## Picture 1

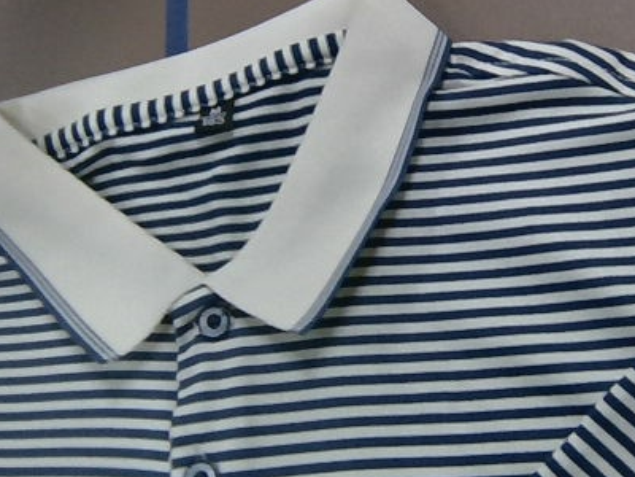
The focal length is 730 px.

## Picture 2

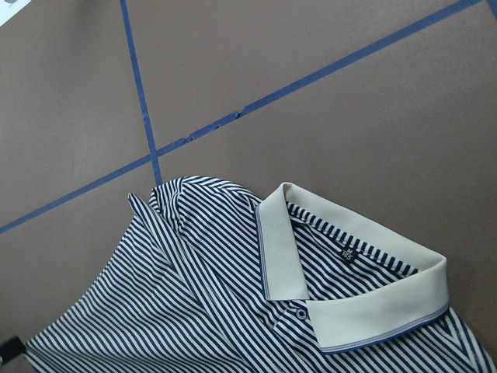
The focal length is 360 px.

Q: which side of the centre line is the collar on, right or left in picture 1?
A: Left
